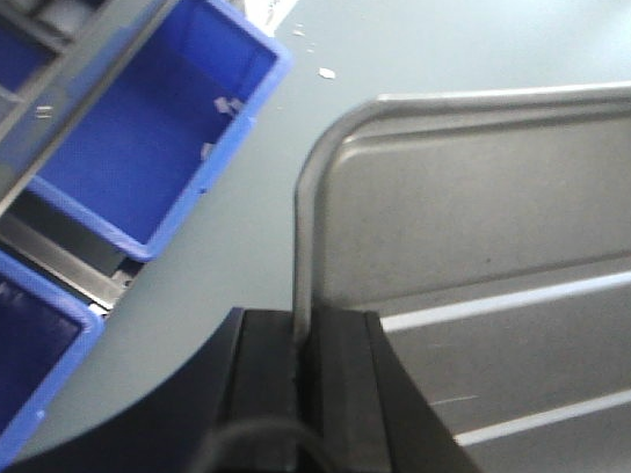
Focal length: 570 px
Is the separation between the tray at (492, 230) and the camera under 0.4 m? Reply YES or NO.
YES
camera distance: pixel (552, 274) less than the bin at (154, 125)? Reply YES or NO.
YES
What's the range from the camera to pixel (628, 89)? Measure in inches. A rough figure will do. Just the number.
6
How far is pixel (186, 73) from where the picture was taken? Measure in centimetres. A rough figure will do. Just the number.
99
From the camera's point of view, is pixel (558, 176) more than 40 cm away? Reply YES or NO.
NO
